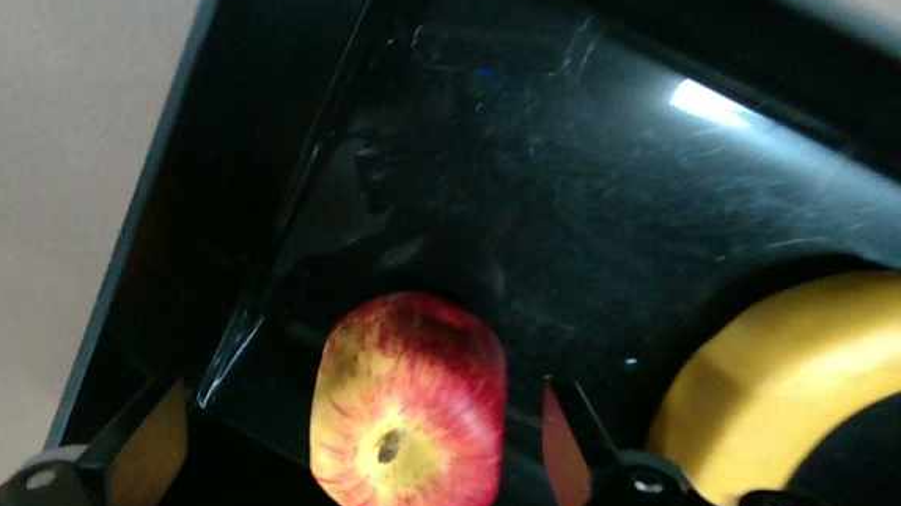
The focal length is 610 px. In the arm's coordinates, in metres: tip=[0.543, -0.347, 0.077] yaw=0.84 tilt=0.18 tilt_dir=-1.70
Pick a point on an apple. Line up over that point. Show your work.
Apple: at (409, 388)
Going straight down, the gripper lands at: (378, 376)
Offset right in the picture ≈ 0.010 m
Offset up in the picture ≈ -0.003 m
Picture right, in the arm's axes = (cos(yaw), sin(yaw)) = (cos(0.84), sin(0.84)) = (0.667, 0.745)
Picture up, in the arm's axes = (-sin(yaw), cos(yaw)) = (-0.745, 0.667)
Move = offset right × picture right + offset up × picture up = 0.010 × (0.667, 0.745) + (-0.003) × (-0.745, 0.667) = (0.009, 0.005) m
Target = tip + move = (0.543, -0.347) + (0.009, 0.005) = (0.552, -0.342) m
Length of the move = √(0.009² + 0.005²) = 0.010 m
Lined up before moving (within 0.02 m)? 0.010 < 0.02, so yes
